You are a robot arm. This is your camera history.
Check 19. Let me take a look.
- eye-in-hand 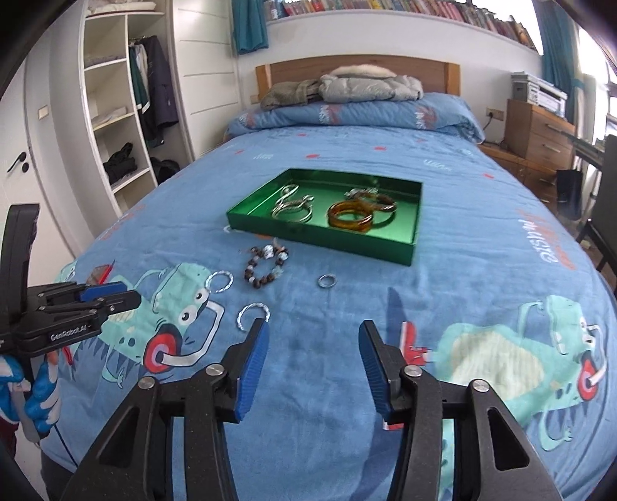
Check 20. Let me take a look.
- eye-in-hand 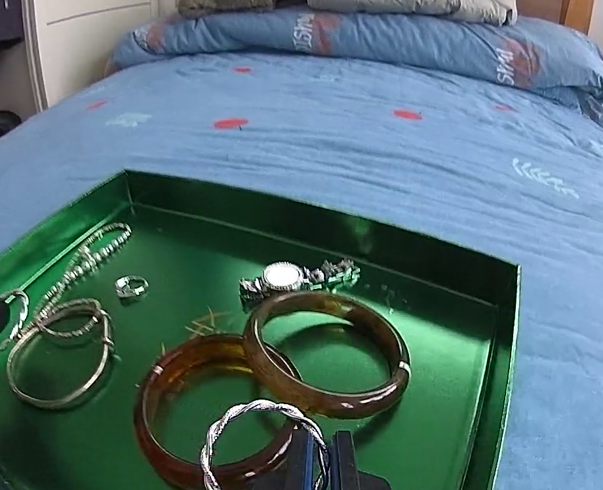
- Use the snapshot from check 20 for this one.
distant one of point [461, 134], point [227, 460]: Point [461, 134]
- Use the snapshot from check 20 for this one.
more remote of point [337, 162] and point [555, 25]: Point [555, 25]
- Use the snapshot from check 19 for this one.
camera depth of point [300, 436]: 15.8 centimetres
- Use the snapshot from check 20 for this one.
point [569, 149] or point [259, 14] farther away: Point [259, 14]
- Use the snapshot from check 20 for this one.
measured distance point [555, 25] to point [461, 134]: 98.0 centimetres
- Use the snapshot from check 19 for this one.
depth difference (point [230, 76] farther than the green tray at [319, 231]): 112.2 centimetres
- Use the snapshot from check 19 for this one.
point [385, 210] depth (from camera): 36.3 centimetres
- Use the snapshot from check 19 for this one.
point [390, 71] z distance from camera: 111.3 centimetres
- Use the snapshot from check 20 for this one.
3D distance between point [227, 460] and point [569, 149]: 68.5 centimetres
